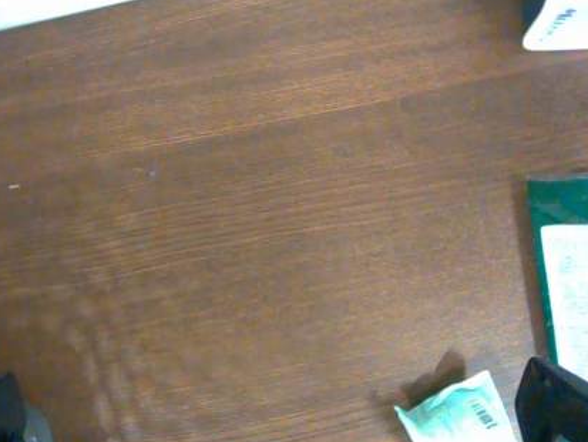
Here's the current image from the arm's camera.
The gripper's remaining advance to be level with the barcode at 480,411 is 0.180 meters.
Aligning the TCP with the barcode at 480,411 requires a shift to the right.
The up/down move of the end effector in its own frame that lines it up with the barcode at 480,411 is 0.199 meters down.
